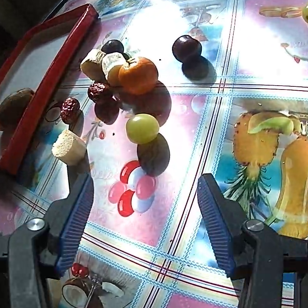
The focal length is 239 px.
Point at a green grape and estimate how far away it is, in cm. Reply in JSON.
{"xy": [142, 127], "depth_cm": 17.7}
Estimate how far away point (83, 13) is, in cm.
33.6
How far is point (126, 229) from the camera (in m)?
0.155
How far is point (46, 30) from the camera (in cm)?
42.9
